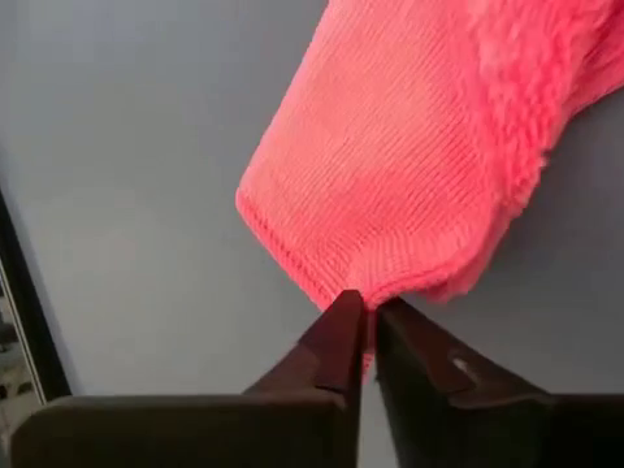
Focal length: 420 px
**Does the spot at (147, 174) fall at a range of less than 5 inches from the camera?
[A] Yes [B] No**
B

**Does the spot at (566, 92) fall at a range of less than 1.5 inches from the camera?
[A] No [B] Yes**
A

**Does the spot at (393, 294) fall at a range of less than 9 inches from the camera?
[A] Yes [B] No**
A

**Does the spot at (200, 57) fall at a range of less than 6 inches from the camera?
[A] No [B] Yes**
A

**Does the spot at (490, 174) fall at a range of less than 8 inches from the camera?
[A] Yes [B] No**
A

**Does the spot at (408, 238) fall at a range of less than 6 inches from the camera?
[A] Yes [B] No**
A

